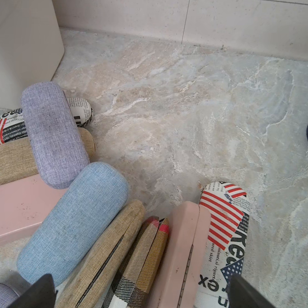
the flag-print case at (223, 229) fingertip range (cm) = 16
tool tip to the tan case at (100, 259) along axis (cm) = 7
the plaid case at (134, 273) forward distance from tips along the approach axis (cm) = 6
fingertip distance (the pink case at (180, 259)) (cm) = 10
